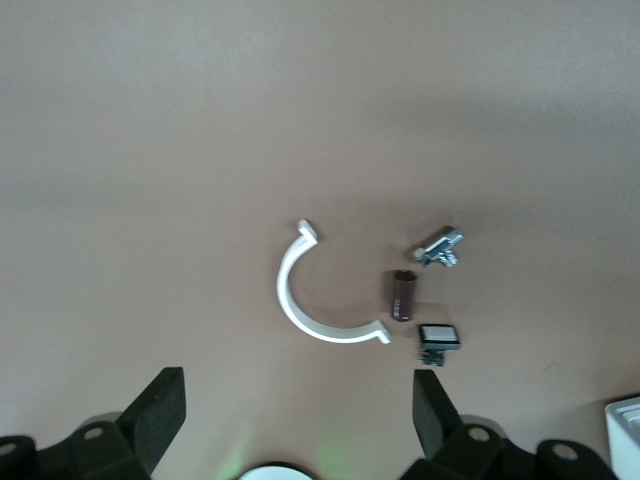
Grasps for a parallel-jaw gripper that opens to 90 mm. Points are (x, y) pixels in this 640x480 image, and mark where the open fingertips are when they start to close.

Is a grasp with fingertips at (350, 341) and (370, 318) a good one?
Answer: No

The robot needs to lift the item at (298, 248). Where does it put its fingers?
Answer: [[278, 314], [309, 300]]

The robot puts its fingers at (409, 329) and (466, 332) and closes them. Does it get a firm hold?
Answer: Yes

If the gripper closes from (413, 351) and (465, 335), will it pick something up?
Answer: Yes

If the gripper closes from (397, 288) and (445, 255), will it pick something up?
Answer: No

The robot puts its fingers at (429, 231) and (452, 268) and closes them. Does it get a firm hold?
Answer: Yes

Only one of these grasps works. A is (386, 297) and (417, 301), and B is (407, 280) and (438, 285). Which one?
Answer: A

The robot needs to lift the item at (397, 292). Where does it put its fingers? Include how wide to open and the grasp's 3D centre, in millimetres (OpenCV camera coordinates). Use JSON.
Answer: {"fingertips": [[384, 292], [420, 294]], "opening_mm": 47, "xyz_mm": [103, 64, 506]}

